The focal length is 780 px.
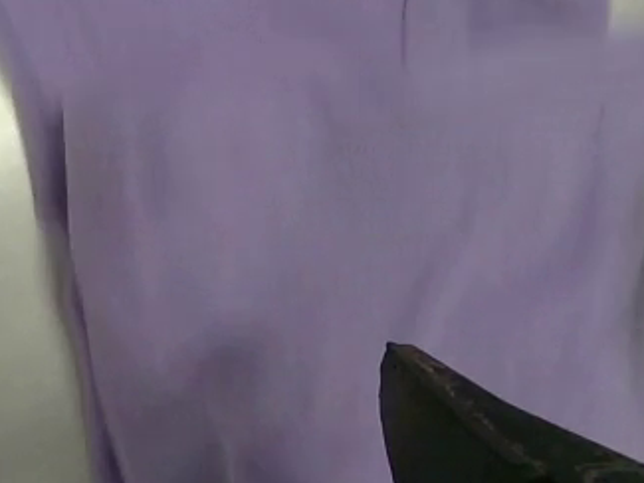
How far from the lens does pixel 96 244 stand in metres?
0.203

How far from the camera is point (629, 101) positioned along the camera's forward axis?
1.011 ft

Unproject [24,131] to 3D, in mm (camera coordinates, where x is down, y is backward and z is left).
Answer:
(-29, -192, 76)

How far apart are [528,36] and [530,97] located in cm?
2.1

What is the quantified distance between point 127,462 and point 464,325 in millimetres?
122

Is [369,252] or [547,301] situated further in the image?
[547,301]

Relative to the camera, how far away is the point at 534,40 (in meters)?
0.283

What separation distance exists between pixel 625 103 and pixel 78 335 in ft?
0.711

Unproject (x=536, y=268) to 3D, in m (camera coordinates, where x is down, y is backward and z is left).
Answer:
(0.010, -0.287, -0.073)

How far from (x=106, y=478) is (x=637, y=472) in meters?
0.153

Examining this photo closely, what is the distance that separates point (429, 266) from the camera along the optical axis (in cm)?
26.2

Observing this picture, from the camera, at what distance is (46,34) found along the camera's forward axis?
0.195 meters

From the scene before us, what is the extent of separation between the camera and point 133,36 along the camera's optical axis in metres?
0.207

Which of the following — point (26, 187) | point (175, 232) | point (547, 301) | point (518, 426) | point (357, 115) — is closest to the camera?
point (518, 426)

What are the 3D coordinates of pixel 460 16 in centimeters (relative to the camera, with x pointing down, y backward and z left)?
(-7.3, -26.6, -4.4)

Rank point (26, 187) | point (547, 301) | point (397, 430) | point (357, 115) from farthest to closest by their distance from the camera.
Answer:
point (547, 301), point (357, 115), point (26, 187), point (397, 430)

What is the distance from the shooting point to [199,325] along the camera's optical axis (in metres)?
0.220

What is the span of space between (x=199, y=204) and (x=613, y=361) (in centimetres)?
17.7

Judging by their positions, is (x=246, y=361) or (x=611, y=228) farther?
(x=611, y=228)

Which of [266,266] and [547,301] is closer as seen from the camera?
[266,266]

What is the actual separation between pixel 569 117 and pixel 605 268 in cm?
5.7

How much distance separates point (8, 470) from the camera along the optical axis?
0.192m

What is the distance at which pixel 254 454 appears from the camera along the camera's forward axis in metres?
0.230
